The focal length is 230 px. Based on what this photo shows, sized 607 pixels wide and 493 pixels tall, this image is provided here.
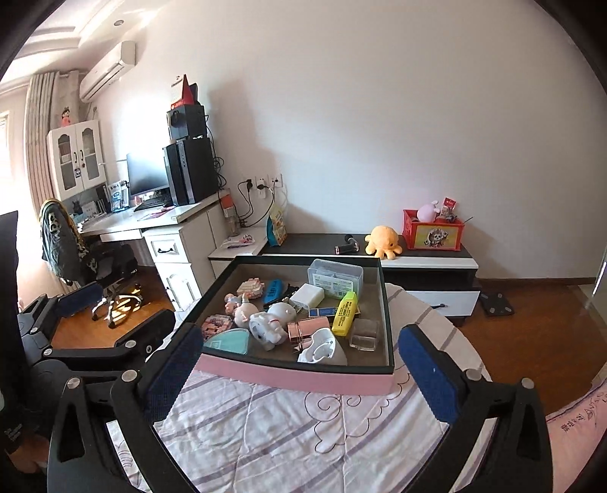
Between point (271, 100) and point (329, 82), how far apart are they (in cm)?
36.2

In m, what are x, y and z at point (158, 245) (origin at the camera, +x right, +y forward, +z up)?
(-0.768, 1.110, 0.077)

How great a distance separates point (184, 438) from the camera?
0.188 metres

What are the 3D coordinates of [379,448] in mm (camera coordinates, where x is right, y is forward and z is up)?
(83, 172, -195)

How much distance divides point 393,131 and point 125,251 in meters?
2.113

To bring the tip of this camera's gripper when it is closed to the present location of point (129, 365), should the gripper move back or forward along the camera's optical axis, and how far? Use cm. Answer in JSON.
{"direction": "back", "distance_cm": 4.1}

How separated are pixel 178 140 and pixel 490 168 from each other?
1863mm

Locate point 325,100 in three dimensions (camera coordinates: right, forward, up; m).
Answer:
(0.149, 1.093, 0.900)

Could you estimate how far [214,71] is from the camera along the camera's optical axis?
108.8cm

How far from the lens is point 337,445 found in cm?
18.6

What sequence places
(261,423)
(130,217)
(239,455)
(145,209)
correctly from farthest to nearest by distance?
(145,209)
(130,217)
(261,423)
(239,455)

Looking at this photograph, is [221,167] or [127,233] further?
[221,167]

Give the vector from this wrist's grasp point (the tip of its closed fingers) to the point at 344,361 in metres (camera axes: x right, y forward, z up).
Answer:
(0.053, 0.126, -0.084)

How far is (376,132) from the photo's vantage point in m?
1.122

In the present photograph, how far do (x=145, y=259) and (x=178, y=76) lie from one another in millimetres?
1799

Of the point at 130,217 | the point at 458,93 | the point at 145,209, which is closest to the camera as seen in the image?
the point at 458,93

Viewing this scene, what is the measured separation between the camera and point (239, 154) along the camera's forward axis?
52.82 inches

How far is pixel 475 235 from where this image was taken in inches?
48.68

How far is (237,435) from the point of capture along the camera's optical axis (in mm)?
201

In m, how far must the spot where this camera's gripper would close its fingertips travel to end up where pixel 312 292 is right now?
0.259

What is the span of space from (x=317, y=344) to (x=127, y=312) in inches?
76.47

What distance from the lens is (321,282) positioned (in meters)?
0.393

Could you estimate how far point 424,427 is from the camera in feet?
0.586

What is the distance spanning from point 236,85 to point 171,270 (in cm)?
119.9

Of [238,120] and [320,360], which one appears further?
[238,120]

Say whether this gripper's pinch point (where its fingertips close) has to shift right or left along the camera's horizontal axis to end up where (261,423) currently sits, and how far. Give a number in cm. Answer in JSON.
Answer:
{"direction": "left", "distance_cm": 4.4}
